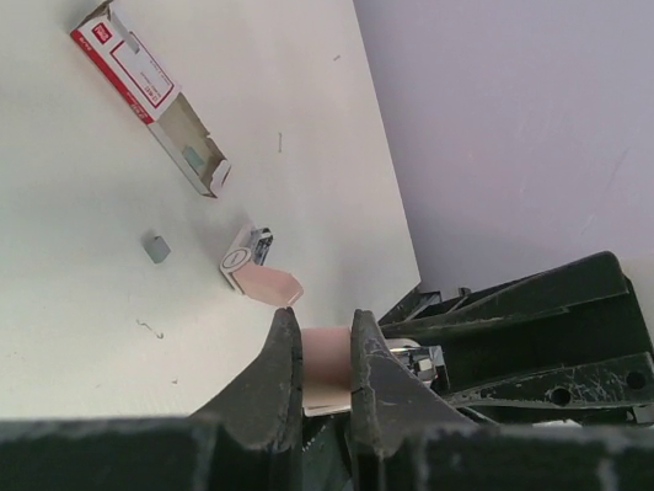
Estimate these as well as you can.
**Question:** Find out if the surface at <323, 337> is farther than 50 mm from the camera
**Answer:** Yes

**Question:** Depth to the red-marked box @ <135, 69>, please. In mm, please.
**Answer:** Approx. 338 mm

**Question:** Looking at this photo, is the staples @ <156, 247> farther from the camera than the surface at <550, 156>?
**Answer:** No

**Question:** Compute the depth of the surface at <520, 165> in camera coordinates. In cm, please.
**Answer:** Approx. 76.0 cm

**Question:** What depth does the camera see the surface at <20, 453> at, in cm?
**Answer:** Approx. 3.3 cm

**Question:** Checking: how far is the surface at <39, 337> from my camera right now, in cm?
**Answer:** Approx. 26.4 cm

